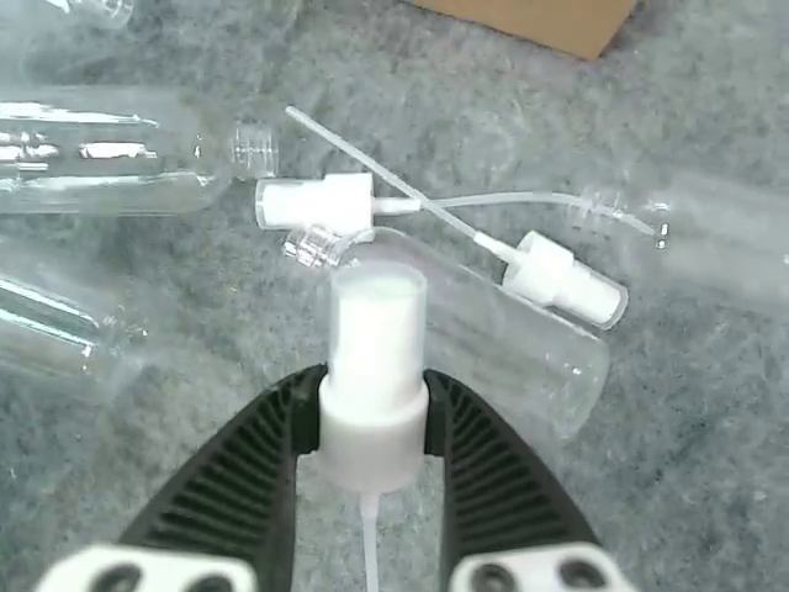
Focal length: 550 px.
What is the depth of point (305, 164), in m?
0.22
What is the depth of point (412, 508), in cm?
20.2
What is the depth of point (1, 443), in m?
0.20
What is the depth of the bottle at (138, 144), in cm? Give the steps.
True size ≈ 5.1 cm
Edges: (138, 88), (138, 215)
Size in pixels = 215 − 88 = 127 px
Distance = focal length × true size / size in pixels = 550 × 5.1 / 127 = 22.1 cm
